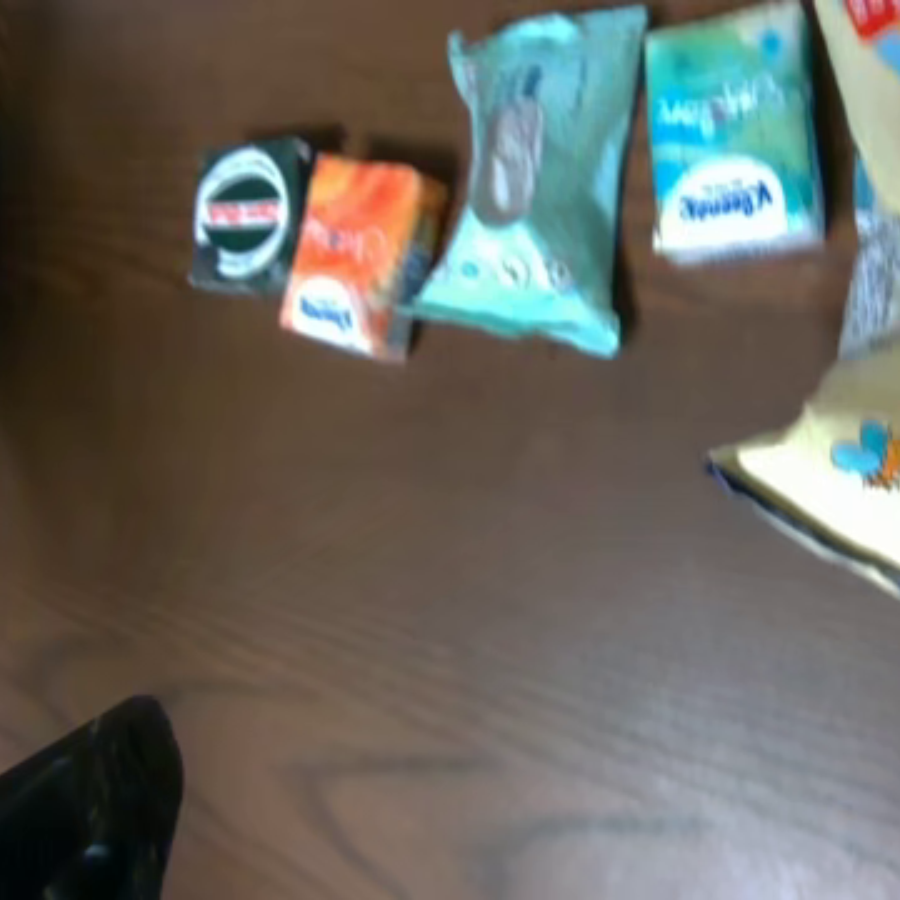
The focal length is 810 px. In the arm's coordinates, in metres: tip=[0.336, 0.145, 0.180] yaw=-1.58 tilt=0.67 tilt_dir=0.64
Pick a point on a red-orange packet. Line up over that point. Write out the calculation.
Red-orange packet: pixel (368, 233)
Where the gripper would land: (817, 599)
Gap right in the picture ≈ -0.158 m
Gap up in the picture ≈ 0.135 m
Picture right, in the arm's axes = (cos(yaw), sin(yaw)) = (cos(-1.58), sin(-1.58)) = (-0.009, -1.000)
Picture up, in the arm's axes = (-sin(yaw), cos(yaw)) = (1.000, -0.009)
Move = gap right · picture right + gap up · picture up = -0.158 · (-0.009, -1.000) + 0.135 · (1.000, -0.009) = (0.136, 0.157) m
New position = tip + move = (0.336, 0.145) + (0.136, 0.157) = (0.472, 0.302) m
Distance to move = √(0.136² + 0.157²) = 0.208 m
Already lined up (within 0.02 m)? 0.208 ≥ 0.02, so no
